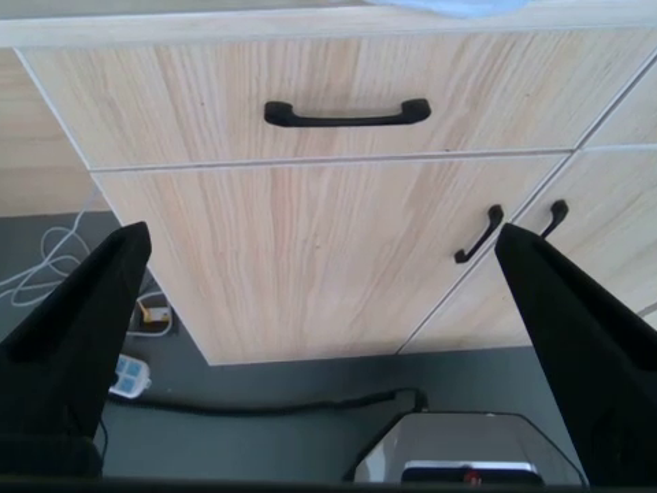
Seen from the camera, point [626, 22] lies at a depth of 31.7 centimeters.
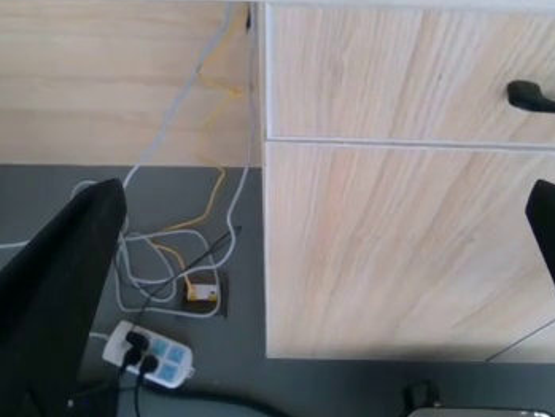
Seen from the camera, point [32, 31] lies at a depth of 89.1 centimeters.
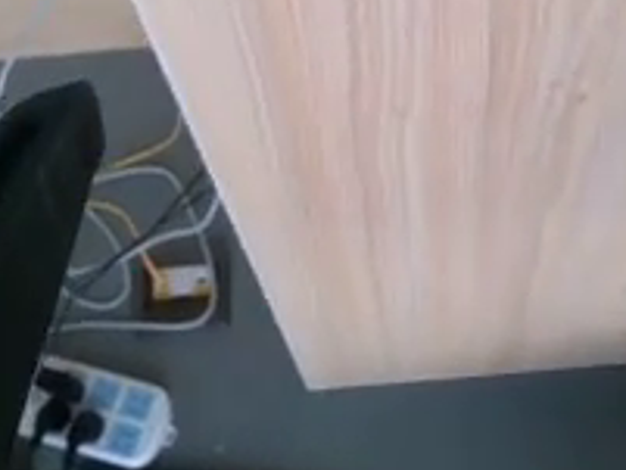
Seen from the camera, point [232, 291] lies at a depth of 113.2 centimeters.
